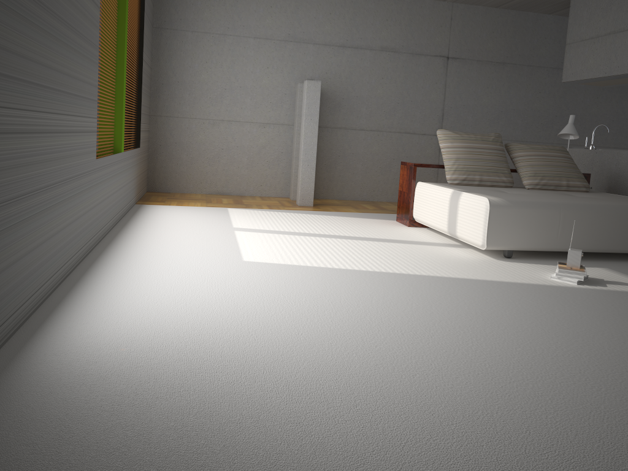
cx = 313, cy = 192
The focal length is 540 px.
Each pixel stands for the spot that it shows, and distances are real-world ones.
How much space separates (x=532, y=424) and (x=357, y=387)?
0.61 m

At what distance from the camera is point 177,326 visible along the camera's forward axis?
2552 millimetres

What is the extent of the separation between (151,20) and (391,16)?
3510mm

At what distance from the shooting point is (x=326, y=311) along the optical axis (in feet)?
9.59

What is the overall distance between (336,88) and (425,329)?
232 inches

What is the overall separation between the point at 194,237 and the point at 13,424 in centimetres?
306

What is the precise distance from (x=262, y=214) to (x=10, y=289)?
4113mm

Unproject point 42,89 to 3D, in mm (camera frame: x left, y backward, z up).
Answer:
(1291, -2573, 488)

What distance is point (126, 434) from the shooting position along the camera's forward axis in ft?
5.36

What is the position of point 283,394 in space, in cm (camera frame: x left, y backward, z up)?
(11, -195, -73)

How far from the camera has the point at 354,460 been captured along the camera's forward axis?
1.58 m

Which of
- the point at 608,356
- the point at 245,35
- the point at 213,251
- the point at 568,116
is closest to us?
the point at 608,356

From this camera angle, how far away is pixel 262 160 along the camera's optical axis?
8076mm

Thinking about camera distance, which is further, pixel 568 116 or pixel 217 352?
pixel 568 116

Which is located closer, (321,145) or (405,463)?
(405,463)

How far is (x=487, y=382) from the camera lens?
2159mm

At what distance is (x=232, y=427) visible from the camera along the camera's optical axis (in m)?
1.71

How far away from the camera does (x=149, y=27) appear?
7.11m

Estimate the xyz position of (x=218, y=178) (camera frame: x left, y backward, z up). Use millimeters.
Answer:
(1412, -7976, 197)

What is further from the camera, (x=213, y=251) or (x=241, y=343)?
(x=213, y=251)

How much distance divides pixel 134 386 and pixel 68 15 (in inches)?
83.3

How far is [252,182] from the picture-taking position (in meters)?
8.08

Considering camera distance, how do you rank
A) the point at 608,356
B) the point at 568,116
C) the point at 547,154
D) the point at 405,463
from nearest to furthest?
the point at 405,463 < the point at 608,356 < the point at 547,154 < the point at 568,116
